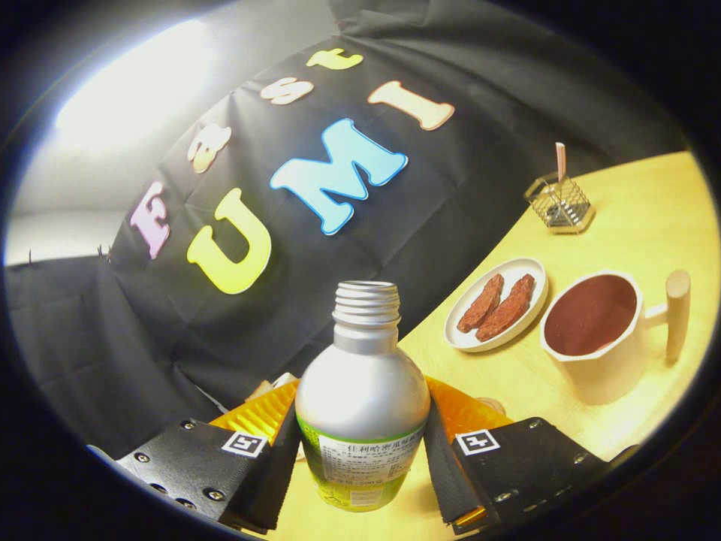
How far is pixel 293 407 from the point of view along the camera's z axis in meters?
0.10

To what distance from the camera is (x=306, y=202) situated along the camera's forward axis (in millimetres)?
686

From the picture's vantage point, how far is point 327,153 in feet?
2.23

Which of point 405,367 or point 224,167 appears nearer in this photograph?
point 405,367

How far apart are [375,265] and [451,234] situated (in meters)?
0.24

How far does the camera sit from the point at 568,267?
0.30 m

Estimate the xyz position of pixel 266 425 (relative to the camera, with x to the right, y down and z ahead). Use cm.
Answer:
(-4.1, 7.6, 8.0)

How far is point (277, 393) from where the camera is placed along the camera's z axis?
0.366ft

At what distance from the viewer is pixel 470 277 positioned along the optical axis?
53.5 centimetres

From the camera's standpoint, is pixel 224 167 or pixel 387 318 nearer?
pixel 387 318

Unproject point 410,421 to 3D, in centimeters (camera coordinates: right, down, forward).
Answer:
(2.1, 7.4, 8.5)

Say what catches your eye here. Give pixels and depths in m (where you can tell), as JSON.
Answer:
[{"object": "pale wooden table", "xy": [642, 218]}, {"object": "white cup", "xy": [598, 334]}, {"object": "wire holder", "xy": [559, 203]}, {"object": "oval plate", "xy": [496, 304], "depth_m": 0.372}]

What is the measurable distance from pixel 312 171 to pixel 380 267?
38.9cm

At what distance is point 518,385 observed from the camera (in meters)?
0.21

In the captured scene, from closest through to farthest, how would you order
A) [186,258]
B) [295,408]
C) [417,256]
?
[295,408] < [417,256] < [186,258]

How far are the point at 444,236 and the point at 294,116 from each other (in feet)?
2.31

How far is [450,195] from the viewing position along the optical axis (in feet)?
2.13

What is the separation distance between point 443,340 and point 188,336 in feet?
2.93
